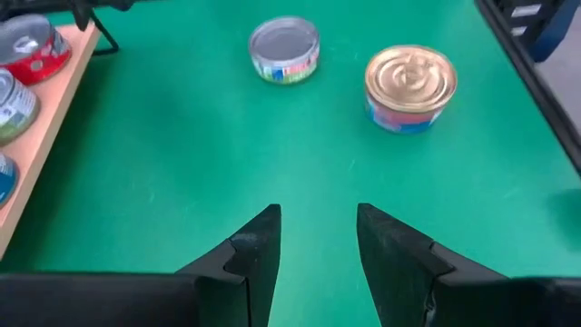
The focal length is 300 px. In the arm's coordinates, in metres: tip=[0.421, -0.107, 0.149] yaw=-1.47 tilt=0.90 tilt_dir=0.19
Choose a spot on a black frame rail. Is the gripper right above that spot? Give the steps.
Black frame rail: at (556, 114)
Going straight down, the gripper lands at: (327, 287)
Error right in the picture ≈ 0.238 m
Error up in the picture ≈ 0.154 m
Picture right, in the arm's axes = (cos(yaw), sin(yaw)) = (cos(-1.47), sin(-1.47)) = (0.101, -0.995)
Picture up, in the arm's axes = (-sin(yaw), cos(yaw)) = (0.995, 0.101)
Move = error right · picture right + error up · picture up = 0.238 · (0.101, -0.995) + 0.154 · (0.995, 0.101) = (0.177, -0.221) m
New position = tip + move = (0.421, -0.107) + (0.177, -0.221) = (0.598, -0.328) m
Length of the move = √(0.177² + (-0.221)²) = 0.283 m
Lined up (within 0.02 m)? 0.283 ≥ 0.02, so no
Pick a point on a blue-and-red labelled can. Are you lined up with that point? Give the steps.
Blue-and-red labelled can: at (410, 73)
Going straight down, the gripper lands at: (327, 287)
Error right in the picture ≈ 0.093 m
Error up in the picture ≈ 0.185 m
Picture right, in the arm's axes = (cos(yaw), sin(yaw)) = (cos(-1.47), sin(-1.47)) = (0.101, -0.995)
Picture up, in the arm's axes = (-sin(yaw), cos(yaw)) = (0.995, 0.101)
Move = error right · picture right + error up · picture up = 0.093 · (0.101, -0.995) + 0.185 · (0.995, 0.101) = (0.193, -0.074) m
New position = tip + move = (0.421, -0.107) + (0.193, -0.074) = (0.614, -0.181) m
Length of the move = √(0.193² + (-0.074)²) = 0.207 m
Lined up (within 0.02 m)? 0.207 ≥ 0.02, so no
